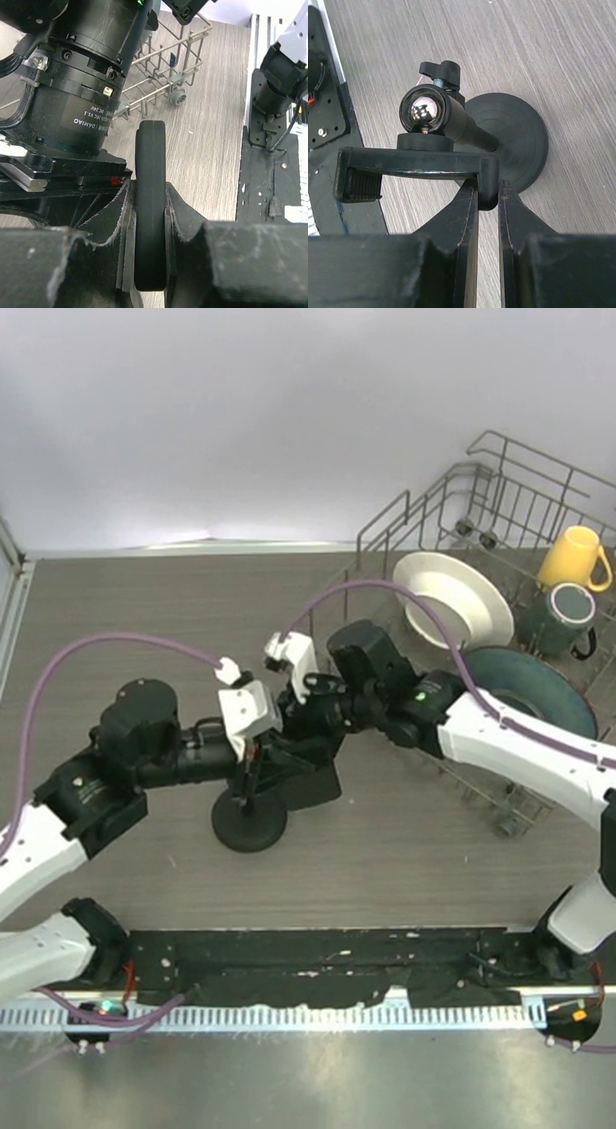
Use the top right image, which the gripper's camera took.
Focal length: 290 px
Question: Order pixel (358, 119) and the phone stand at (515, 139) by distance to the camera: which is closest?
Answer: The phone stand at (515, 139)

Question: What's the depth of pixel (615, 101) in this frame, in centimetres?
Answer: About 26.7 cm

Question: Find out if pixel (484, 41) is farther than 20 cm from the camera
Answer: Yes

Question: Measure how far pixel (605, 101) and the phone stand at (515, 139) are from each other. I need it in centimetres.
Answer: About 9.7 cm

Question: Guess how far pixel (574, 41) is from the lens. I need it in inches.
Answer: About 11.3 in

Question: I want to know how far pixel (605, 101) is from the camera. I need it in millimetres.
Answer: About 270 mm

